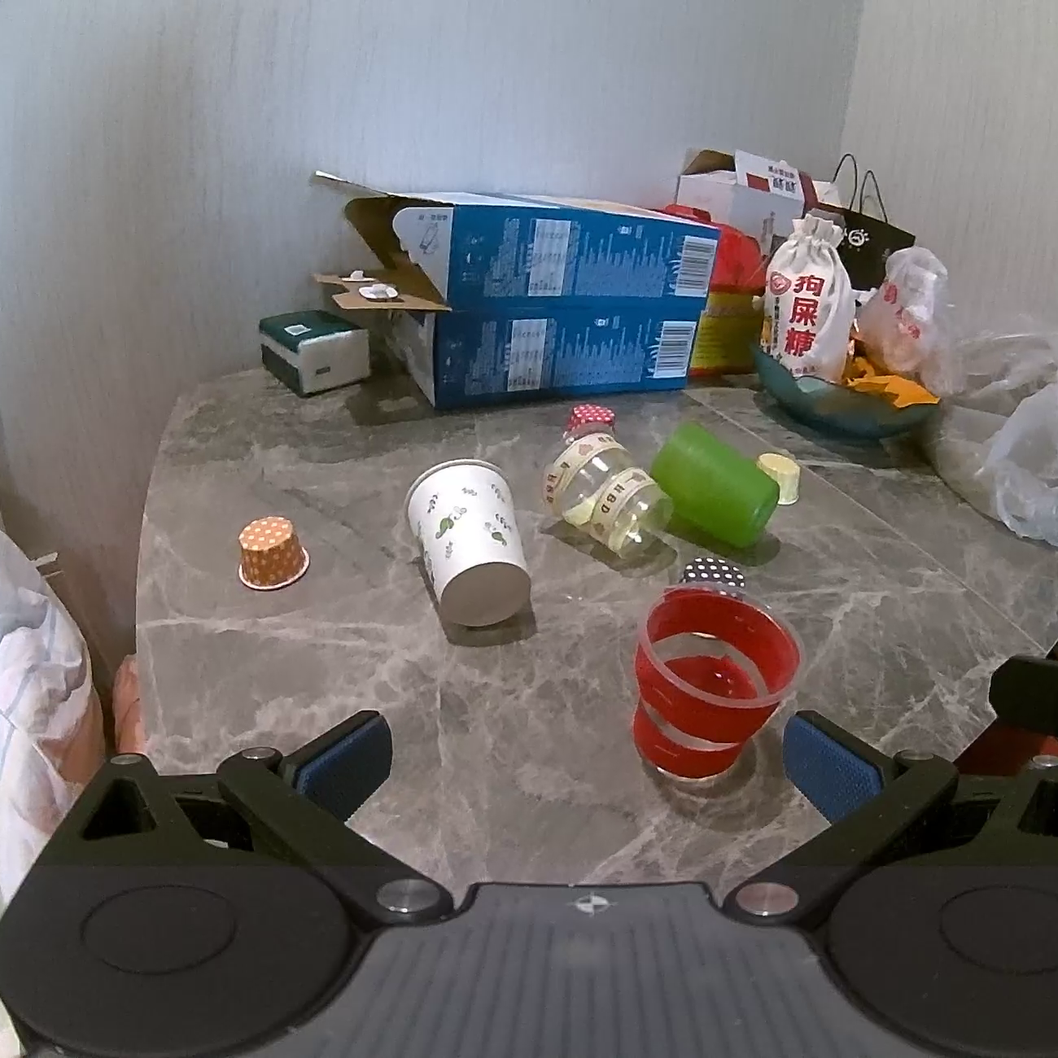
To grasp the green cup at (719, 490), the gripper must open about 6.2 cm.
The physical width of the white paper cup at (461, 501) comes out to 5.6 cm.
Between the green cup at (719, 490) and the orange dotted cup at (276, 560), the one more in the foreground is the orange dotted cup.
